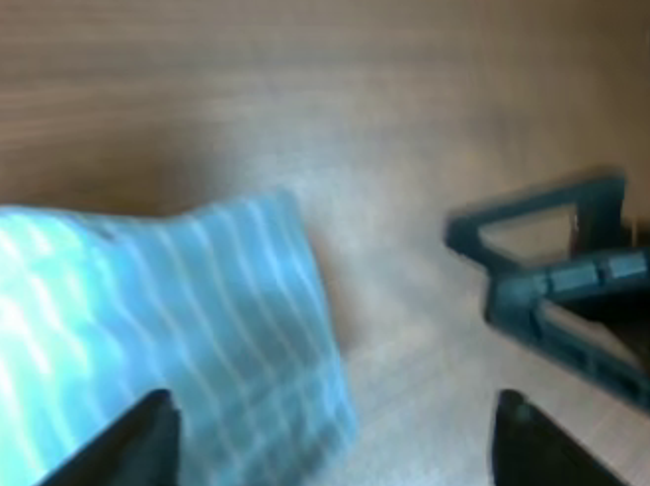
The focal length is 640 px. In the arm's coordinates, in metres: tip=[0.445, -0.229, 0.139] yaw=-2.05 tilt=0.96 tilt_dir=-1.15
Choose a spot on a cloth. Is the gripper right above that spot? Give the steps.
Cloth: at (48, 311)
Where the gripper would land: (72, 386)
Gap right in the picture ~ -0.009 m
Gap up in the picture ~ 0.019 m
Picture right, in the arm's axes = (cos(yaw), sin(yaw)) = (cos(-2.05), sin(-2.05)) = (-0.461, -0.887)
Picture up, in the arm's axes = (-sin(yaw), cos(yaw)) = (0.887, -0.461)
Move = gap right * picture right + gap up * picture up = -0.009 * (-0.461, -0.887) + 0.019 * (0.887, -0.461) = (0.021, -0.001) m
New position = tip + move = (0.445, -0.229) + (0.021, -0.001) = (0.466, -0.230) m
Distance to move = sqrt(0.021**2 + (-0.001)**2) = 0.021 m
Lined up (within 0.02 m)? 0.021 >= 0.02, so no
